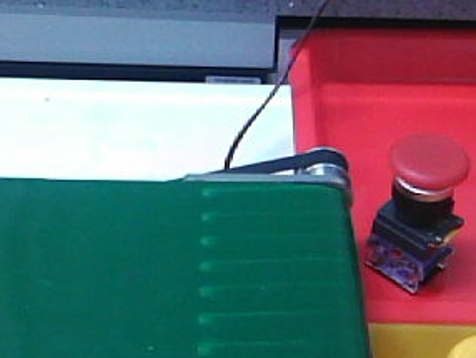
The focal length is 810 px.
Does a 0.02 meters opening suffice to grasp the large round red button across its width? Answer in JSON.
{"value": false}
